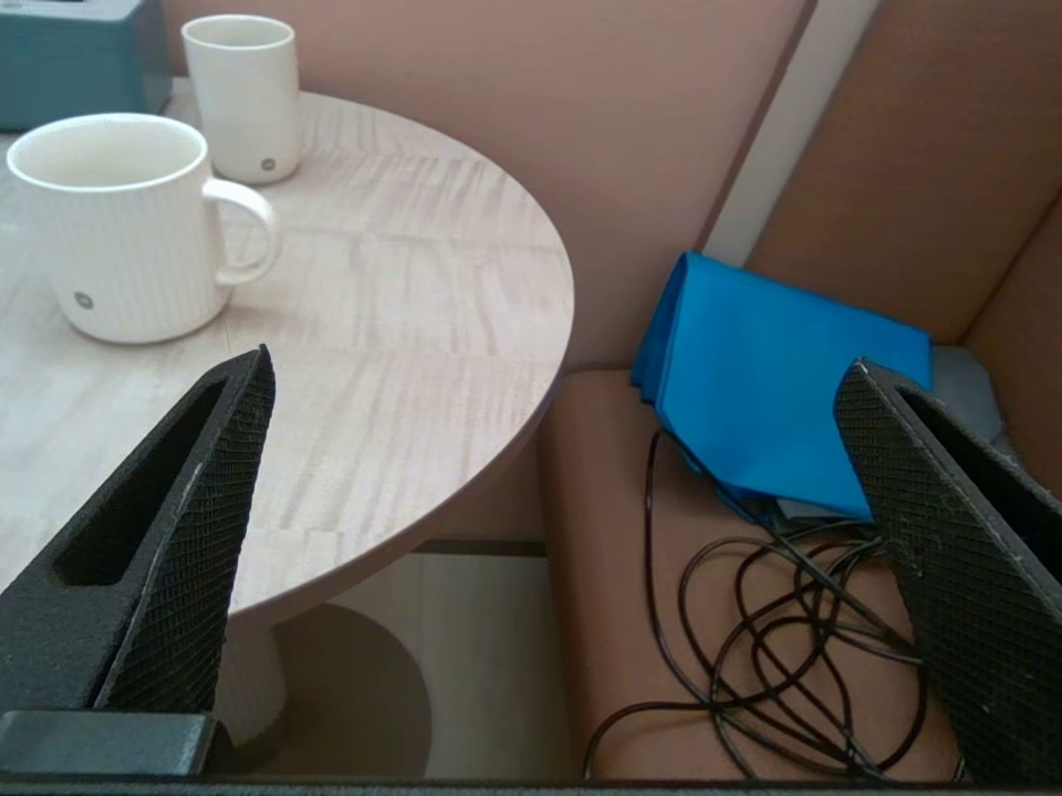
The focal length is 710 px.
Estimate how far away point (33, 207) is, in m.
0.328
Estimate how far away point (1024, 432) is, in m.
0.703
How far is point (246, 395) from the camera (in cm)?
10.5
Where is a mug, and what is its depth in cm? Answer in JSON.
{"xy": [122, 226], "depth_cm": 33.2}
